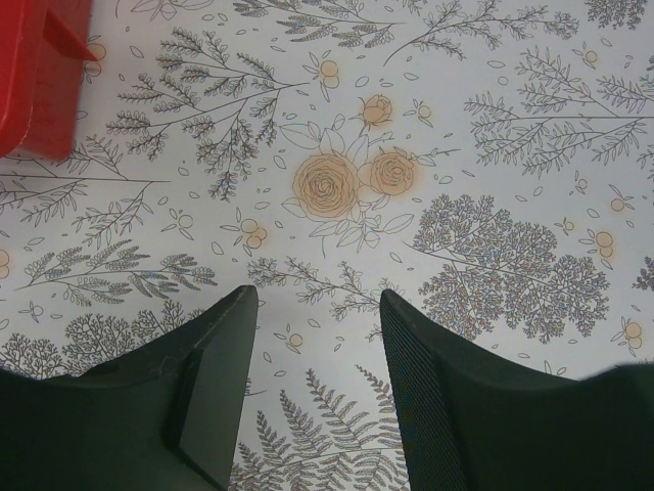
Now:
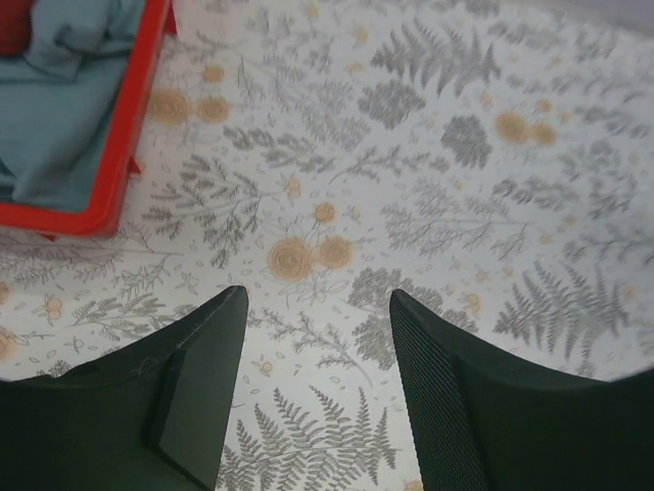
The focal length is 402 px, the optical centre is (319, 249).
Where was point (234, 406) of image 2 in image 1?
[252, 395]
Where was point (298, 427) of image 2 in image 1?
[342, 421]
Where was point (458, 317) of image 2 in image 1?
[578, 267]
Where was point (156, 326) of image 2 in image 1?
[139, 286]
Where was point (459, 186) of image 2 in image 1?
[592, 60]
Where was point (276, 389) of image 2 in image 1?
[309, 370]
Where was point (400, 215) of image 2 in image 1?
[494, 111]
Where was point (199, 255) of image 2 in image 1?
[193, 182]
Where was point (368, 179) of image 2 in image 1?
[445, 54]
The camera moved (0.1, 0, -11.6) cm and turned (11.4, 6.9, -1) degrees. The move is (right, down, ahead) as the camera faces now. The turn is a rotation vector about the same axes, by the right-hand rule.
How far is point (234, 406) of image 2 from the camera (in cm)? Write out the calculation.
Match in image 1: (252, 395)
Lens distortion: small
Corrected for the turn = (252, 395) rotated by (-11.4, -6.9, 1) degrees = (187, 499)
Disparity in y = 499 - 406 = 93 px
Pixels from centre = 499 - 249 = 250 px
Depth = (focal length * move down - pixels from centre * move ahead) / disparity = (402 * 0 - 250 * (-11.6)) / 93 = (0 - (-2900)) / 93 = 2900 / 93 = 31.2 cm
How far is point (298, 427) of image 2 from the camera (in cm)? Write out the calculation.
Match in image 1: (342, 421)
Lens distortion: small
Corrected for the turn = (342, 421) rotated by (-11.4, -6.9, 1) degrees = (289, 526)
Disparity in y = 526 - 427 = 99 px
Pixels from centre = 526 - 249 = 277 px
Depth = (focal length * move down - pixels from centre * move ahead) / disparity = (402 * 0 - 277 * (-11.6)) / 99 = (0 - (-3213.2)) / 99 = 3213.2 / 99 = 32.5 cm
